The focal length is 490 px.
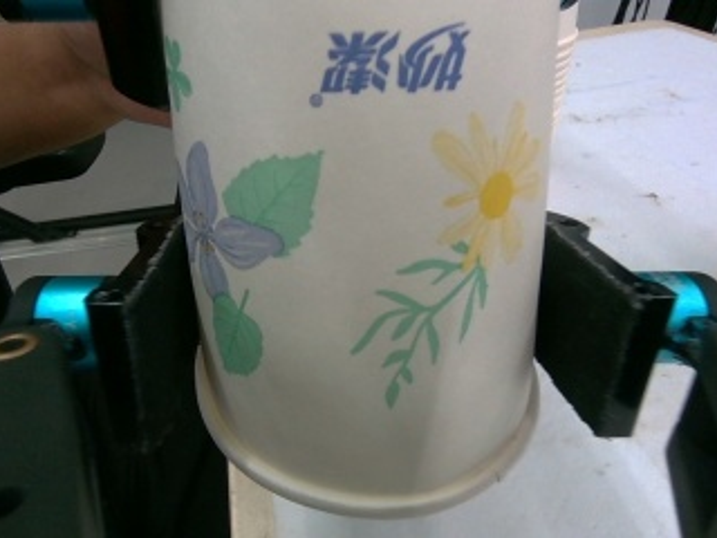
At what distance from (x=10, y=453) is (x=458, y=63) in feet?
0.232

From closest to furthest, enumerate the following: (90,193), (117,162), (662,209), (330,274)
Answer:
1. (330,274)
2. (662,209)
3. (90,193)
4. (117,162)

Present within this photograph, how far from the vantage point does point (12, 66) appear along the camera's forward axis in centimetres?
24.6

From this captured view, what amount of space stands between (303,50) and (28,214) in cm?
194.0

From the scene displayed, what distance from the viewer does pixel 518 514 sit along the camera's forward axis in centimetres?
17.5

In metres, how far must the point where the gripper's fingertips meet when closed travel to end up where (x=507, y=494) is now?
0.114

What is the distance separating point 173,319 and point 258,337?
0.062ft

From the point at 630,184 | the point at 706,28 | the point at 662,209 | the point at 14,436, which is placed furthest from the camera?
the point at 706,28

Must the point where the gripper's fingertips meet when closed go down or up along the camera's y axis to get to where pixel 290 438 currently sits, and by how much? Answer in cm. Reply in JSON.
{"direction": "down", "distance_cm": 2.2}

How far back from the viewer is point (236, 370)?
87 mm

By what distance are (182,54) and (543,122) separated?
0.183 ft

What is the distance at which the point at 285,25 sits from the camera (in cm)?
6.1

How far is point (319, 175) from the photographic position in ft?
0.223

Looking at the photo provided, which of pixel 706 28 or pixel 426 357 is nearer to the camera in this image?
pixel 426 357

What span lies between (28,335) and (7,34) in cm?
26.2

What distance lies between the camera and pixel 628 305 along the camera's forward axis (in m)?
0.078

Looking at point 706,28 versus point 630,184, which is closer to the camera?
point 630,184

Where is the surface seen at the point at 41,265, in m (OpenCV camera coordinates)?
(-0.983, -0.011, 1.422)

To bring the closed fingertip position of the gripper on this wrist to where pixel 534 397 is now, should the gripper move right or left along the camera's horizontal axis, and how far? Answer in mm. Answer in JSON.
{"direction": "right", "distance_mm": 37}

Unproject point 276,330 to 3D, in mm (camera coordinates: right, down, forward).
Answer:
(-13, 10, 79)

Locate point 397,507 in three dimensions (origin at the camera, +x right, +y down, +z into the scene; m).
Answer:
(0.007, 0.043, 0.088)

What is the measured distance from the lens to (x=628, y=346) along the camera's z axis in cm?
7.9

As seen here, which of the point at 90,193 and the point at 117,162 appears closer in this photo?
the point at 90,193

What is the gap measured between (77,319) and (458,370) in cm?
6.4

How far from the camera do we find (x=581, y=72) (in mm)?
497

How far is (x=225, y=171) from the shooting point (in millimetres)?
71

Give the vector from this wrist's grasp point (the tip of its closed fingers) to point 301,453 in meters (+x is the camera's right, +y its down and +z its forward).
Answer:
(-0.010, 0.025, -0.025)
